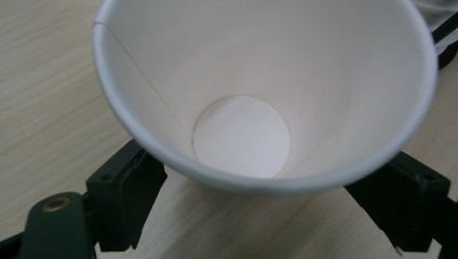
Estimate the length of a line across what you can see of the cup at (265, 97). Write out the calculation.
Real span ≈ 7.8 cm
Edge pixels: (107, 97), (431, 97)
Span in pixels = 431 - 107 = 324 px
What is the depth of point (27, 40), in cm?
16.8
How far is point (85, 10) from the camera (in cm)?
18.0
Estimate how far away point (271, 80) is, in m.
0.12
